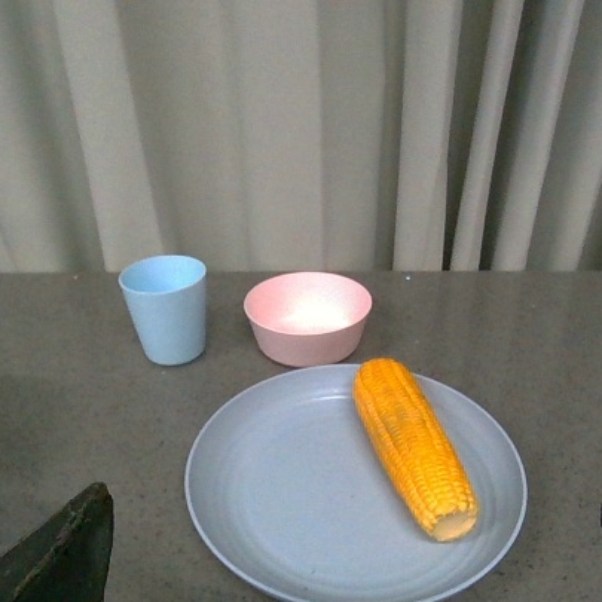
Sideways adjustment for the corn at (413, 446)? 61 millimetres right
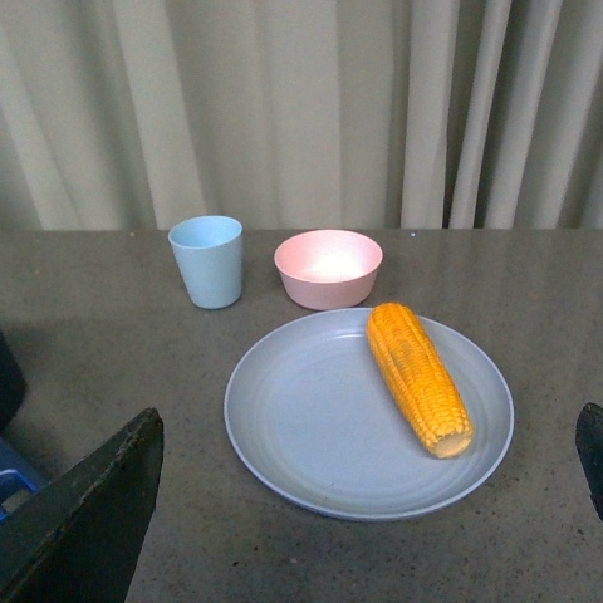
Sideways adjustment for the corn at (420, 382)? 62 millimetres right
